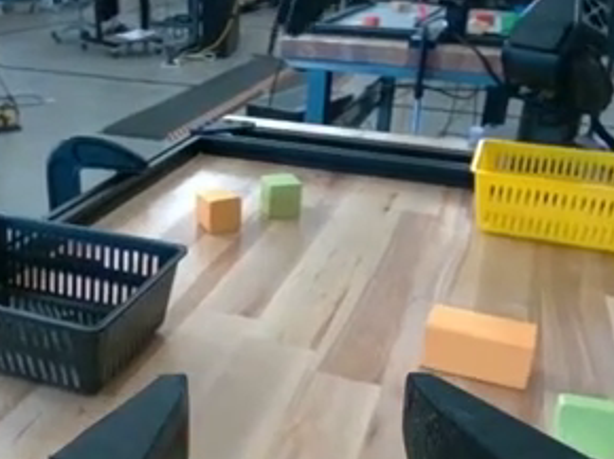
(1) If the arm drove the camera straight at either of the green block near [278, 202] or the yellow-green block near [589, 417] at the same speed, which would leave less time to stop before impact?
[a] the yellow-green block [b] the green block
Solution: a
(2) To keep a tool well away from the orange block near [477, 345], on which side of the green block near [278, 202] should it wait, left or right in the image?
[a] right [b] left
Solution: b
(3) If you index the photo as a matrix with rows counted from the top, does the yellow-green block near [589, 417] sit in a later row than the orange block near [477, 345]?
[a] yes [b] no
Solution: a
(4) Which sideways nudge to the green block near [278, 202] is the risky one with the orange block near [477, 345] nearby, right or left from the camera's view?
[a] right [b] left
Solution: a
